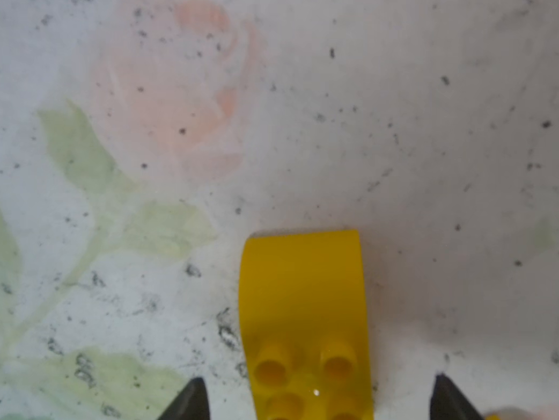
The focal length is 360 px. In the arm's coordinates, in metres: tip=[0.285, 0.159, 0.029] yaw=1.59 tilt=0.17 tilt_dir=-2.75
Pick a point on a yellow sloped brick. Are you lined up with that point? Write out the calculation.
Yellow sloped brick: at (305, 340)
Spot straight below the gripper: (322, 389)
Gap right in the image ≈ -0.004 m
Gap up in the image ≈ 0.014 m
Image right, in the arm's axes = (cos(yaw), sin(yaw)) = (cos(1.59), sin(1.59)) = (-0.019, 1.000)
Image up, in the arm's axes = (-sin(yaw), cos(yaw)) = (-1.000, -0.019)
Move = gap right * image right + gap up * image up = -0.004 * (-0.019, 1.000) + 0.014 * (-1.000, -0.019) = (-0.014, -0.004) m
Target = tip + move = (0.285, 0.159) + (-0.014, -0.004) = (0.271, 0.155) m
Length of the move = sqrt((-0.014)^2 + (-0.004)^2) = 0.015 m
Lined up (within 0.02 m)? 0.015 < 0.02, so yes
